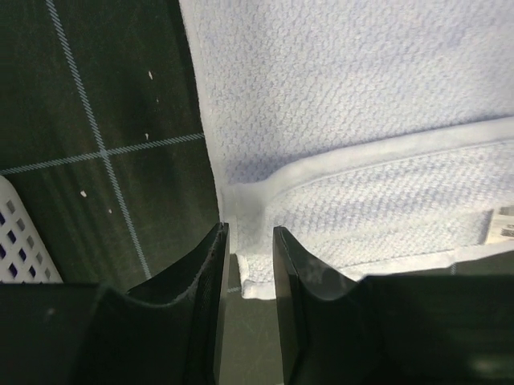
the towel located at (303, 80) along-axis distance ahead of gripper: 0.07 m
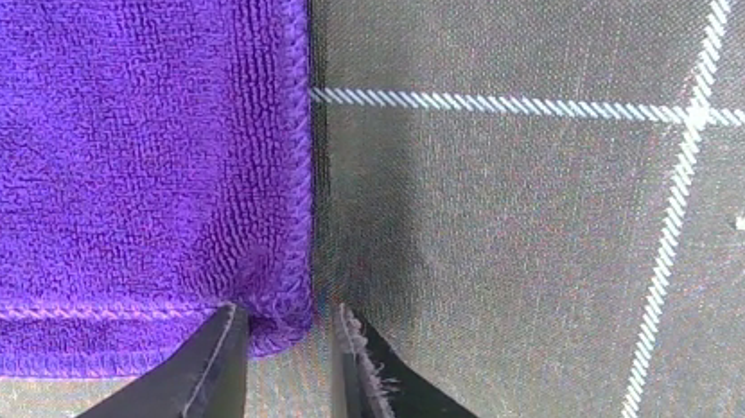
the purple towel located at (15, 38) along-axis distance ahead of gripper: 0.04 m
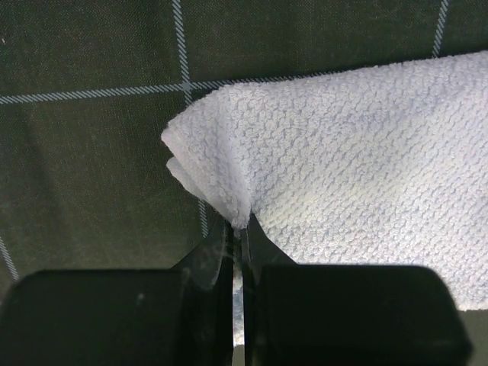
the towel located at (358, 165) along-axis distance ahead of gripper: 0.01 m
